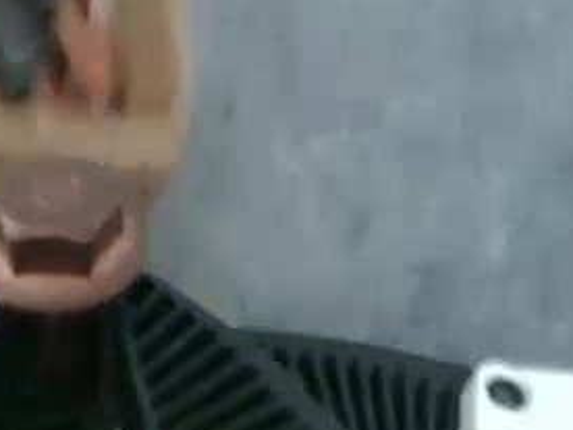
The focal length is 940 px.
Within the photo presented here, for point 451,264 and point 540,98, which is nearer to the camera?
point 451,264

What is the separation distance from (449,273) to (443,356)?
2.6 centimetres

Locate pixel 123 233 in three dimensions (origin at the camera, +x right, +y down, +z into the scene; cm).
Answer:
(-1.9, 0.2, 11.1)

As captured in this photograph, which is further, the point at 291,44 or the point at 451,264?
the point at 291,44

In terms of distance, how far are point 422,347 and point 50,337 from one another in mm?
142

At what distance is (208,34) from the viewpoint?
10.87 inches

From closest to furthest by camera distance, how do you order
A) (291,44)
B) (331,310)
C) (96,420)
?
(96,420)
(331,310)
(291,44)

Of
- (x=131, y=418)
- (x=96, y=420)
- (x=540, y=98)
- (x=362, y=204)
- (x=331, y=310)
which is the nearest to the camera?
(x=131, y=418)

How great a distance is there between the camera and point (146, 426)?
0.311ft

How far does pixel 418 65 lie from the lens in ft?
0.985

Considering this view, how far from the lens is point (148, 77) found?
0.218 meters

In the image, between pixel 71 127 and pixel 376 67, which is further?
pixel 376 67

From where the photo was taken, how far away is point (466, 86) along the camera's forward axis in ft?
0.991

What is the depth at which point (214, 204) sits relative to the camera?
0.240m

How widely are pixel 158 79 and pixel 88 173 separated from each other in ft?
0.348

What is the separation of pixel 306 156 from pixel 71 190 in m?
0.156

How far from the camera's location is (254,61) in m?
0.276

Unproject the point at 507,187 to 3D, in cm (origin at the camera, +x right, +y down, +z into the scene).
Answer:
(6.2, -0.8, 28.3)

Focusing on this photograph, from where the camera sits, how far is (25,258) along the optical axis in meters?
0.105

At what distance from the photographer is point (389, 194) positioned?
0.265m

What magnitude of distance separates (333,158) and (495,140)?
0.057 metres

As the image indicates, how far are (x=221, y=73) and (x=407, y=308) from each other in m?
0.083

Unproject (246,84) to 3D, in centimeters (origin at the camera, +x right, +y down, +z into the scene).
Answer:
(-1.1, -3.8, 26.9)
